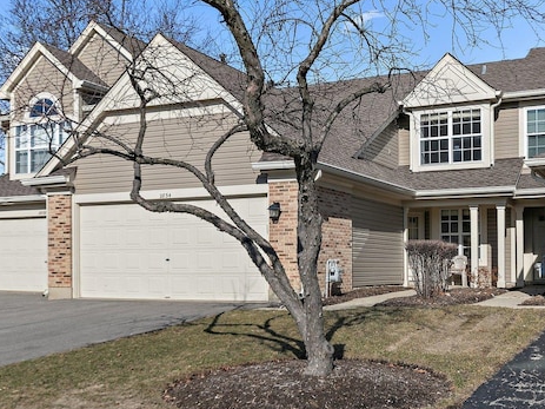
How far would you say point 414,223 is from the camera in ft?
66.7

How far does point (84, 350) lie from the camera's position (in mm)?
9732

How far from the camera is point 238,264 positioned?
1544cm

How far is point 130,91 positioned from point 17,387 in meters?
9.77

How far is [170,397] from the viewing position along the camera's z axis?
6909 mm

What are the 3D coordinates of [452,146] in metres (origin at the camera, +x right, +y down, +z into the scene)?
(5.32, -1.70, 19.90)

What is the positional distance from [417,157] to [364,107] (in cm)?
227

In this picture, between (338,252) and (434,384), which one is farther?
(338,252)

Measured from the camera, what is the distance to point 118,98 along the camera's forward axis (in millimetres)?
16166

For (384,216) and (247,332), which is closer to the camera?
(247,332)

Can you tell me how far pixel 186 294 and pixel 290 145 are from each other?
31.9 ft

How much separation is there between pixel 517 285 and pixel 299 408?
1408 cm

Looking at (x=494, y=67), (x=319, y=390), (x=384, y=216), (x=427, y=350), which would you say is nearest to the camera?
(x=319, y=390)

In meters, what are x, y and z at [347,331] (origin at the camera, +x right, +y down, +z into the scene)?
(1.16, 1.95, 10.44)

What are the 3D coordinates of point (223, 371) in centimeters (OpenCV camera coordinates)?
(-57, 194, 797)

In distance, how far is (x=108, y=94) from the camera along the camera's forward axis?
53.2ft

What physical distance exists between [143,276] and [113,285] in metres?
0.92

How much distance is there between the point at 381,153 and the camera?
19.6 metres

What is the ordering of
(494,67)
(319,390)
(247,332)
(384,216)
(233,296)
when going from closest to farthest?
1. (319,390)
2. (247,332)
3. (233,296)
4. (384,216)
5. (494,67)

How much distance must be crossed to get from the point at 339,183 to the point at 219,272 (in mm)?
3432

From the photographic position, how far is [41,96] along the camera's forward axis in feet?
61.9

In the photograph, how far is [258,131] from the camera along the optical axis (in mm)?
6732

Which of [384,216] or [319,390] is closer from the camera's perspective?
[319,390]
